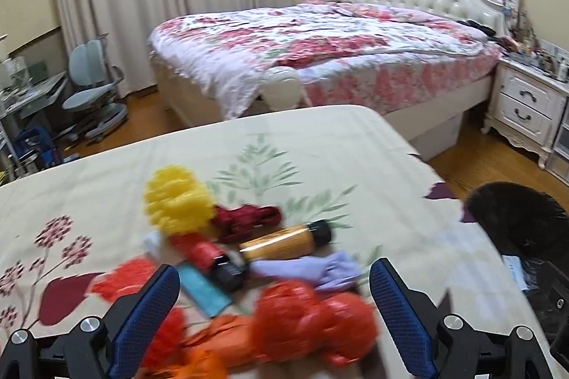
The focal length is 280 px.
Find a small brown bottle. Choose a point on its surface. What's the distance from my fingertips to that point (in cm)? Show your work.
Where the fingertips would meet: at (270, 265), depth: about 13.1 cm
Small brown bottle: at (296, 242), depth: about 20.1 cm
Ahead = object depth - fingertip depth = 20.1 - 13.1 = 7.0 cm
Right of the fingertips: about 1.8 cm
Down from the fingertips: about 0.2 cm
Distance = sqrt(ahead^2 + right^2 + down^2) = sqrt(7.0^2 + 1.8^2 + 0.2^2) = 7.2 cm
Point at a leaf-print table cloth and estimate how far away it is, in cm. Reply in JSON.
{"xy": [62, 222], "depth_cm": 27.4}
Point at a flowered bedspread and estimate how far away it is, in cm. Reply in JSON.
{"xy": [383, 58], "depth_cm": 75.9}
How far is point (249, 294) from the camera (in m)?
0.193
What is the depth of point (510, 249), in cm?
35.3
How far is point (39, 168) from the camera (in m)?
1.257
